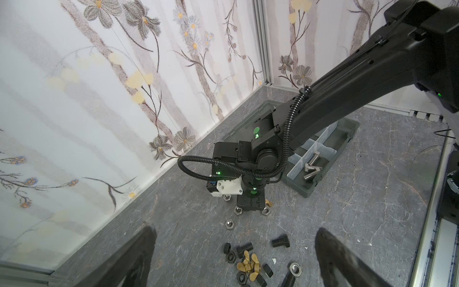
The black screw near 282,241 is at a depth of 38.2 centimeters.
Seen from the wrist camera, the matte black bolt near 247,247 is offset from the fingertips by 3.4 centimeters right.
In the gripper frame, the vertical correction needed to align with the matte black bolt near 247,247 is 30.6 centimeters down.
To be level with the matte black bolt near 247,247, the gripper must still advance 17.8 centimeters.
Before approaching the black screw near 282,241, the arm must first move 11.7 centimeters right and 28.4 centimeters down.
